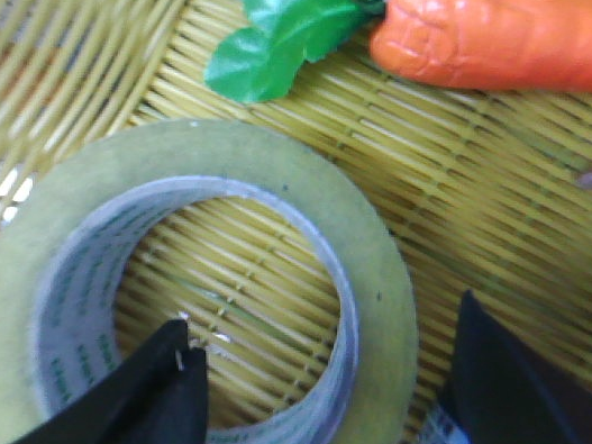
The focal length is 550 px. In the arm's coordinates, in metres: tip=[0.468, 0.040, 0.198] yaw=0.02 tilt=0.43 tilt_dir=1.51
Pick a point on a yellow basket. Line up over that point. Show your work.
Yellow basket: at (92, 43)
Where the gripper would land: (320, 315)
Offset right in the image ≈ -0.069 m
Offset up in the image ≈ 0.088 m
Image right, in the arm's axes = (cos(yaw), sin(yaw)) = (cos(0.02), sin(0.02)) = (1.000, 0.020)
Image up, in the arm's axes = (-sin(yaw), cos(yaw)) = (-0.020, 1.000)
Move = offset right * image right + offset up * image up = -0.069 * (1.000, 0.020) + 0.088 * (-0.020, 1.000) = (-0.071, 0.087) m
Target = tip + move = (0.468, 0.040) + (-0.071, 0.087) = (0.397, 0.127) m
Distance to move = sqrt((-0.071)^2 + 0.087^2) = 0.112 m
Lined up to begin with (within 0.02 m)? 0.112 >= 0.02, so no
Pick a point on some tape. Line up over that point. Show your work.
Tape: at (43, 346)
Where the gripper would land: (320, 315)
Offset right in the image ≈ -0.071 m
Offset up in the image ≈ 0.000 m
Image right, in the arm's axes = (cos(yaw), sin(yaw)) = (cos(0.02), sin(0.02)) = (1.000, 0.020)
Image up, in the arm's axes = (-sin(yaw), cos(yaw)) = (-0.020, 1.000)
Move = offset right * image right + offset up * image up = -0.071 * (1.000, 0.020) + 0.000 * (-0.020, 1.000) = (-0.071, -0.001) m
Target = tip + move = (0.468, 0.040) + (-0.071, -0.001) = (0.397, 0.039) m
Distance to move = sqrt((-0.071)^2 + (-0.001)^2) = 0.071 m
Lined up to begin with (within 0.02 m)? 0.071 >= 0.02, so no
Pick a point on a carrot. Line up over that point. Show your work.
Carrot: at (477, 20)
Where the gripper would land: (320, 315)
Offset right in the image ≈ 0.045 m
Offset up in the image ≈ 0.084 m
Image right, in the arm's axes = (cos(yaw), sin(yaw)) = (cos(0.02), sin(0.02)) = (1.000, 0.020)
Image up, in the arm's axes = (-sin(yaw), cos(yaw)) = (-0.020, 1.000)
Move = offset right * image right + offset up * image up = 0.045 * (1.000, 0.020) + 0.084 * (-0.020, 1.000) = (0.043, 0.085) m
Target = tip + move = (0.468, 0.040) + (0.043, 0.085) = (0.511, 0.125) m
Distance to move = sqrt(0.043^2 + 0.085^2) = 0.095 m
Lined up to begin with (within 0.02 m)? 0.095 >= 0.02, so no
